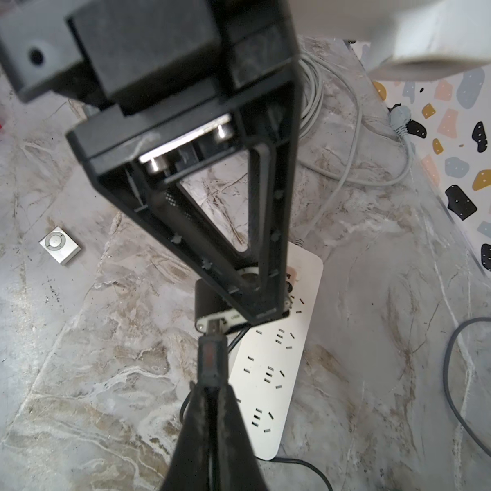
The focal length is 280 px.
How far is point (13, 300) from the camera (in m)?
0.31
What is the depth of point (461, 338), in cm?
39.9
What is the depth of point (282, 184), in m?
0.09
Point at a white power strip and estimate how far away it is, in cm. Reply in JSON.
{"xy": [266, 355], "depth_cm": 31.5}
